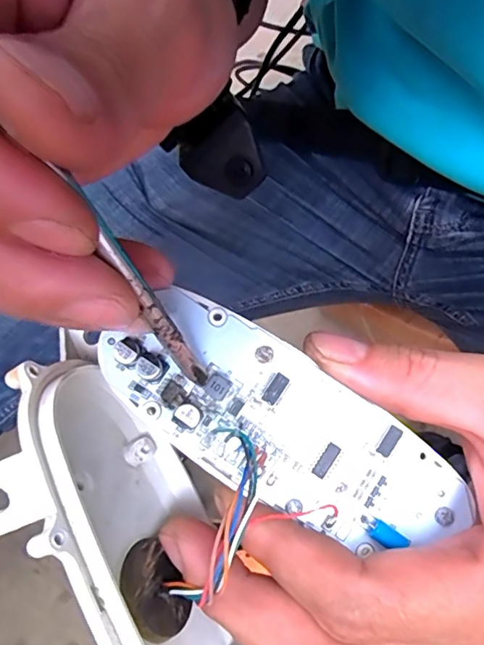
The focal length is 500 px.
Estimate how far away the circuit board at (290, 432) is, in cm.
13.7
